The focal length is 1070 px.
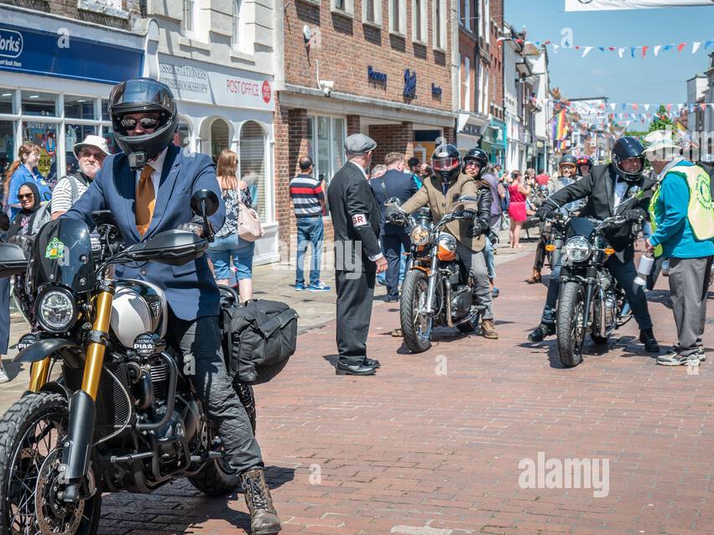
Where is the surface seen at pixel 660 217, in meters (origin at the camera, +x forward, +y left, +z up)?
(9.09, -2.53, 0.41)

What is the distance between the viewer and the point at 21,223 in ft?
27.9

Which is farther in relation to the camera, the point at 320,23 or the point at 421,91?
the point at 421,91

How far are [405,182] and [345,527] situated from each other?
9.41 metres

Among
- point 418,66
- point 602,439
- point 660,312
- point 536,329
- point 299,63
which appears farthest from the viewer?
point 418,66

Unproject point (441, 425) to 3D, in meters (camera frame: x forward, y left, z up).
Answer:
(7.04, -0.56, -1.04)

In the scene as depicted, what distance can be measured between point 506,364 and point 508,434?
2.71 m

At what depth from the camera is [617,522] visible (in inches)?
194

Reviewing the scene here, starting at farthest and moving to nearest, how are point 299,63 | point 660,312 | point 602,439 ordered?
point 299,63 → point 660,312 → point 602,439

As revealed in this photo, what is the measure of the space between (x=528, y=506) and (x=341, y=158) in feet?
62.9

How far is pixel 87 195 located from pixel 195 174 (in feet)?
1.53

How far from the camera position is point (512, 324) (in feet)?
39.3

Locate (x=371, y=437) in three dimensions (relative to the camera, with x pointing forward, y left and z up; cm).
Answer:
(672, -9, -107)

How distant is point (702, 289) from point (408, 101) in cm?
1957

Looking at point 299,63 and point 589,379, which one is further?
point 299,63

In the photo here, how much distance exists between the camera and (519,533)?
15.6ft

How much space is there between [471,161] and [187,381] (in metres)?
6.96

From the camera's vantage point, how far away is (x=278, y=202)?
20280mm

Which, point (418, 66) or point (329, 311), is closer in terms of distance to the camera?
point (329, 311)

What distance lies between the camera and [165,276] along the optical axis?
14.5 ft

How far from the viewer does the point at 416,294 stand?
32.9 feet

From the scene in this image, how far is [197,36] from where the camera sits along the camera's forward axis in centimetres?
1730

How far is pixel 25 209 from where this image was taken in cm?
875
